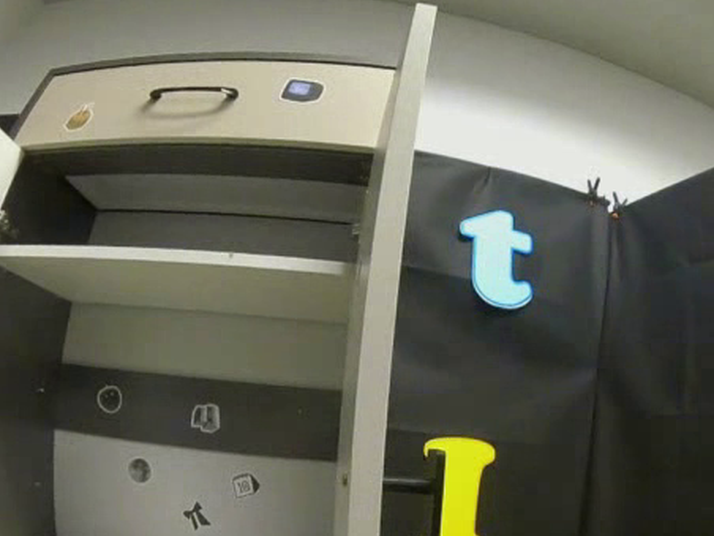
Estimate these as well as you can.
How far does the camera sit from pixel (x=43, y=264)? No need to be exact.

Roughly 55 centimeters from the viewpoint.

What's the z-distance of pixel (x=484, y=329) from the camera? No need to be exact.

Roughly 115 centimeters from the viewpoint.

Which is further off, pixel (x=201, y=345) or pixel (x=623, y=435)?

I'd go with pixel (x=623, y=435).

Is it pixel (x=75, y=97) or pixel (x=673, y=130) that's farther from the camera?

Pixel (x=673, y=130) is farther.

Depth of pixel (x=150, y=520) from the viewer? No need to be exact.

I'd say 65 centimeters.

